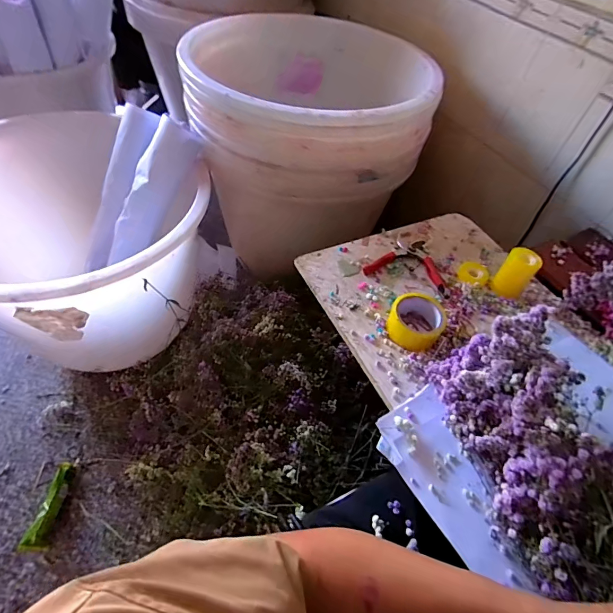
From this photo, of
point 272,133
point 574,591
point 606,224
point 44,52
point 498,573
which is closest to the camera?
point 574,591

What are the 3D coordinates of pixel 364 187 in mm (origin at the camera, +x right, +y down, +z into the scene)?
(156, -324, 1024)

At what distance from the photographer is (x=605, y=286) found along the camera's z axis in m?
0.81

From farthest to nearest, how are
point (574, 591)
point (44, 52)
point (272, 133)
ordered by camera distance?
point (44, 52) > point (272, 133) > point (574, 591)

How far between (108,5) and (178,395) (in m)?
1.55

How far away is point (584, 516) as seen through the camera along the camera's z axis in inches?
17.03

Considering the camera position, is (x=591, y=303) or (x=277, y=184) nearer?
(x=591, y=303)

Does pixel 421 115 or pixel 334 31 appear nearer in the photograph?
pixel 421 115

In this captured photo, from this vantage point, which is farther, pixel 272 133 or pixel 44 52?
pixel 44 52

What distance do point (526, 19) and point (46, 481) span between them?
1.84 metres

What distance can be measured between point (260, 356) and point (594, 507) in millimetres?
706

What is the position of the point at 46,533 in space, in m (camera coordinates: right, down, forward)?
(-0.677, 0.593, 0.982)

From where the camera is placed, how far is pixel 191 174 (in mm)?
1103

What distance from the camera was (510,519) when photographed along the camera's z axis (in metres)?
0.48

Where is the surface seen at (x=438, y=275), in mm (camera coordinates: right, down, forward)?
(286, -67, 814)

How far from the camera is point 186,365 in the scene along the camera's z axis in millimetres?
1045

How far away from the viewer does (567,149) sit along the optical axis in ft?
3.37

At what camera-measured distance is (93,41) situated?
1419mm

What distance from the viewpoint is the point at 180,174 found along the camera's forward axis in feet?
3.44

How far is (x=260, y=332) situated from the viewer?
93.5cm

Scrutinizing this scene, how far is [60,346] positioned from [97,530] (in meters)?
0.65

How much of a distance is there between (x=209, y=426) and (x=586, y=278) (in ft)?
2.98

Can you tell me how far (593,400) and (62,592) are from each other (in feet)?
1.94
